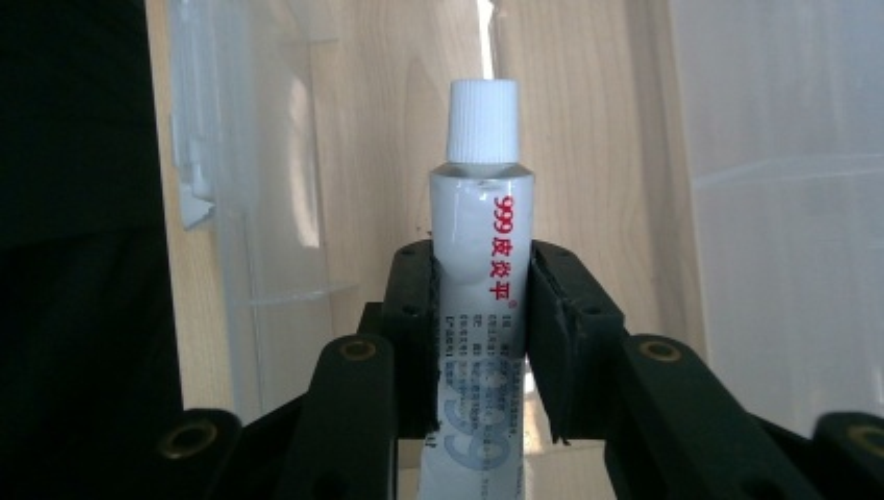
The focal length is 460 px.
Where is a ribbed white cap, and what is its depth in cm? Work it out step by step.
Location: (482, 111)
Opposite edges: (482, 80), (482, 163)
Span in the image = 163 - 80 = 83 px
True span ≈ 1.6 cm
Distance from the camera = focal length * true span / span in the image = 460 * 1.6 / 83 = 8.9 cm
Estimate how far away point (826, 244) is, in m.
0.23
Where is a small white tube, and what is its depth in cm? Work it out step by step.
Location: (480, 184)
Opposite edges: (441, 288), (525, 291)
Span in the image = sqrt((525 - 441)^2 + (291 - 288)^2) = 84 px
True span ≈ 1.7 cm
Distance from the camera = focal length * true span / span in the image = 460 * 1.7 / 84 = 9.3 cm
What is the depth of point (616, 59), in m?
0.23
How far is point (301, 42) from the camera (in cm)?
22.4
